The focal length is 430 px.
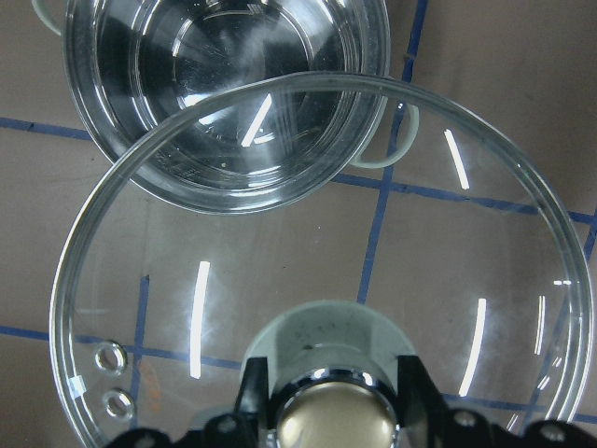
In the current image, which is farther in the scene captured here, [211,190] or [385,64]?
[211,190]

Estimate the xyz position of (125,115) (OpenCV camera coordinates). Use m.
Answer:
(-0.149, -0.088, 0.359)

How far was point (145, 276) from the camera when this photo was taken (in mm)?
489

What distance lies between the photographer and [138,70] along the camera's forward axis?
1.273 ft

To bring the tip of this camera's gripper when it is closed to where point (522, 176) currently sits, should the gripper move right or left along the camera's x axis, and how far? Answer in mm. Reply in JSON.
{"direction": "right", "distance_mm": 87}

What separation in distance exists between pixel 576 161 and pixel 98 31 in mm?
474

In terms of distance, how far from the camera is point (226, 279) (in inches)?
19.20

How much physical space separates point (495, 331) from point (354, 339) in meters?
0.411

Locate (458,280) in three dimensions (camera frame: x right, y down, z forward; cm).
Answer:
(17.4, 6.7, 48.6)

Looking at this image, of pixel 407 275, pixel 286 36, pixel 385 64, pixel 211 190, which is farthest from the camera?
pixel 407 275

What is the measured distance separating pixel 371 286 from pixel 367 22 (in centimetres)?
27.9

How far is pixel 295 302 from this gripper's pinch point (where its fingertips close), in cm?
33.5

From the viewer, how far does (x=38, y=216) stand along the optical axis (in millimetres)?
476

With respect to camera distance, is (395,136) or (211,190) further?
(395,136)

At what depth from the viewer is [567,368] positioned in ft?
0.654

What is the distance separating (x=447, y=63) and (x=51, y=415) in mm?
611

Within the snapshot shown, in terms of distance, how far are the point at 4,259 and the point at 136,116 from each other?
260 mm

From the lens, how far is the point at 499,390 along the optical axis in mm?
514

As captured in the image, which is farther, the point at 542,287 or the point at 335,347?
the point at 542,287

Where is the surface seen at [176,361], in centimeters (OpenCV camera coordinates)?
(-15.1, 16.6, 50.9)

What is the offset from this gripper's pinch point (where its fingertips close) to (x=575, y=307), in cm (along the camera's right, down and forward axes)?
(11.2, -2.1, 3.6)

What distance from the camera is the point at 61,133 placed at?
0.458 m

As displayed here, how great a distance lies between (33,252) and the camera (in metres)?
0.484

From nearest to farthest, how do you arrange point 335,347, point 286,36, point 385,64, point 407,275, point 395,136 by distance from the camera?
point 335,347, point 385,64, point 286,36, point 395,136, point 407,275

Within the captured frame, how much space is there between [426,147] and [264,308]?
0.828 ft

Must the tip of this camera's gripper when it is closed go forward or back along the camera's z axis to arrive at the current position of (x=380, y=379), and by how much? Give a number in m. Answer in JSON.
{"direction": "back", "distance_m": 0.021}

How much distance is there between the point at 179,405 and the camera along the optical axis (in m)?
0.519
